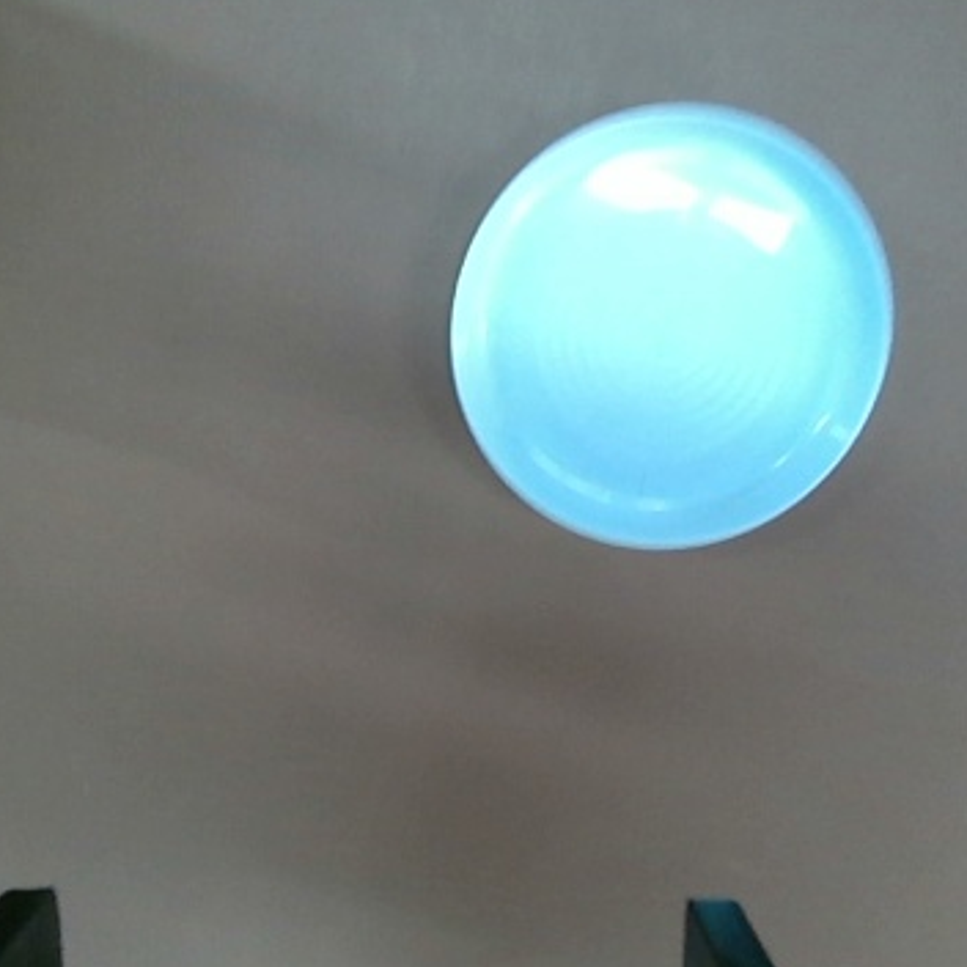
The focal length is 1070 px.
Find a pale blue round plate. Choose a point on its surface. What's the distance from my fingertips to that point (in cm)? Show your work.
Where the fingertips would meet: at (381, 924), depth ≈ 16.4 cm
Pale blue round plate: at (674, 300), depth ≈ 46.0 cm
Forward = object depth − fingertip depth = 46.0 − 16.4 = 29.6 cm
Right of the fingertips ≈ 10.7 cm
Down from the fingertips ≈ -16.2 cm
Total distance = √(forward² + right² + down²) = √(29.6² + 10.7² + (-16.2)²) = 35.4 cm
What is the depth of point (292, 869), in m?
0.57
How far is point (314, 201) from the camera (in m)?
0.47
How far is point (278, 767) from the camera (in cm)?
55.0
